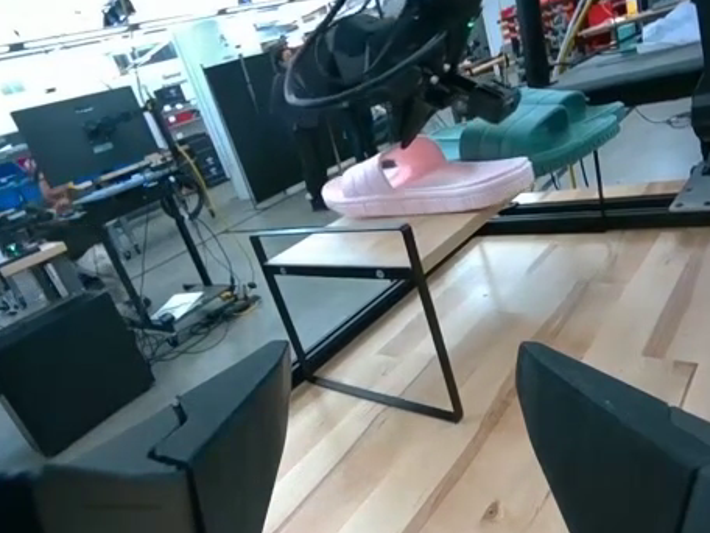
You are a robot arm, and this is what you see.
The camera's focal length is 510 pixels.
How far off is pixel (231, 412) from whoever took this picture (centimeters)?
7.1cm.
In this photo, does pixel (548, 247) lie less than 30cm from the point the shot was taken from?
No.
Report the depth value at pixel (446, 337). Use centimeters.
56.5cm.
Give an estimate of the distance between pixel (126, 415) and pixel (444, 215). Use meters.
2.449m.
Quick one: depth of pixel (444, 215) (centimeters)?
48.0cm.
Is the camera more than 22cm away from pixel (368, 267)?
Yes.
